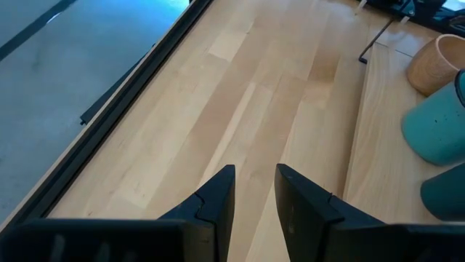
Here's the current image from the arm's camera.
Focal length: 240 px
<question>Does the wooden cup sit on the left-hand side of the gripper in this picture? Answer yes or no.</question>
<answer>no</answer>
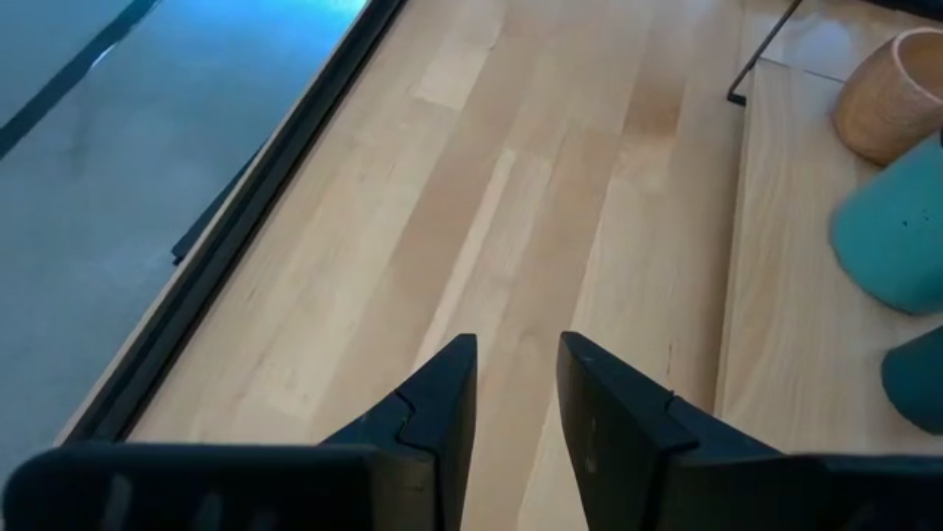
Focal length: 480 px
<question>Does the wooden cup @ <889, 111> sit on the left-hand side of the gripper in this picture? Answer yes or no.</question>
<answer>no</answer>
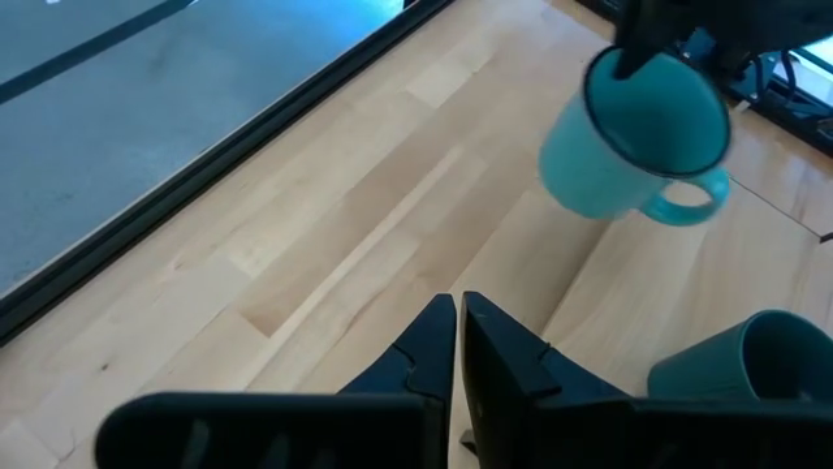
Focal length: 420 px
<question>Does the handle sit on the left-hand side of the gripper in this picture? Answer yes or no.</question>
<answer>no</answer>
